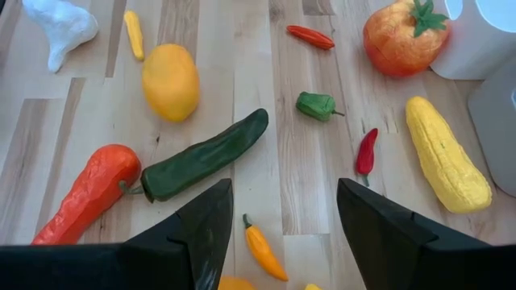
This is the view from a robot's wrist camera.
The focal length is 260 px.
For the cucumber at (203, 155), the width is 1.1in.
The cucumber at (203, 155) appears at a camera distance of 9.0in.
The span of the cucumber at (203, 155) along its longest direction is 4.8in.
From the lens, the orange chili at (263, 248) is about 8.8in away.
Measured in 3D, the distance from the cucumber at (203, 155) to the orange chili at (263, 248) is 3.8in.
